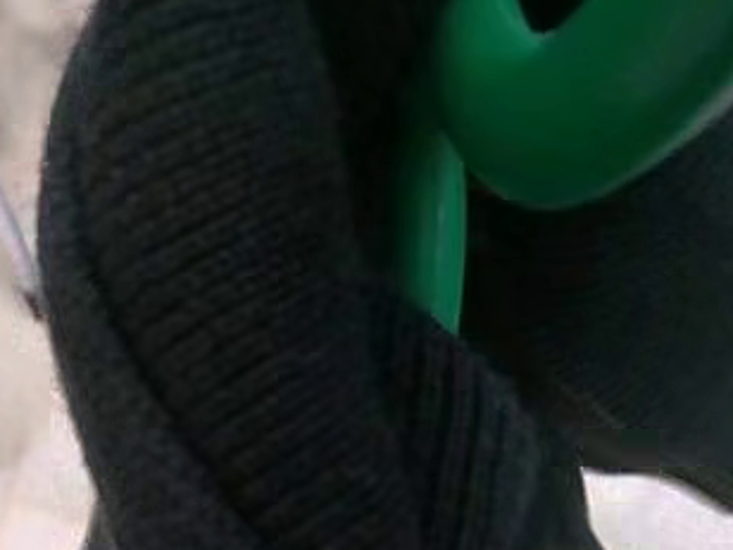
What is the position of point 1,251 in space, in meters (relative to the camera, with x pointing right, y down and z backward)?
(-0.359, -0.024, -0.920)

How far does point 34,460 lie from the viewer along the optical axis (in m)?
0.797

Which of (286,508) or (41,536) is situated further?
(41,536)

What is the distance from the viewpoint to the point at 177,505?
2.13 inches

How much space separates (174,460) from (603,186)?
33 mm

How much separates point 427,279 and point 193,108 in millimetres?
29

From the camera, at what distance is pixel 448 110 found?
0.068 meters

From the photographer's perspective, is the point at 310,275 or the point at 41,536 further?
the point at 41,536

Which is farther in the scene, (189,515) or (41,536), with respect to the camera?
(41,536)

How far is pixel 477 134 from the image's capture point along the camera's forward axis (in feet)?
0.216

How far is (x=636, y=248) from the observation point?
83mm

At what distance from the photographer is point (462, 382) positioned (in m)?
0.066

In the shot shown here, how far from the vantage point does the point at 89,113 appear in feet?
0.192

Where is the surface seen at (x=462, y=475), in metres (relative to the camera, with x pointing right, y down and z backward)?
(0.006, 0.013, -0.063)

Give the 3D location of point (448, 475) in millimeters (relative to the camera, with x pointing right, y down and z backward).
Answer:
(5, 13, -62)

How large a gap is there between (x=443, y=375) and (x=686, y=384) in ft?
0.125

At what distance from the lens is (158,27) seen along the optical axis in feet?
0.190

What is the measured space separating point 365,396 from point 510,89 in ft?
0.072

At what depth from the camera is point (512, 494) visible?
64 millimetres
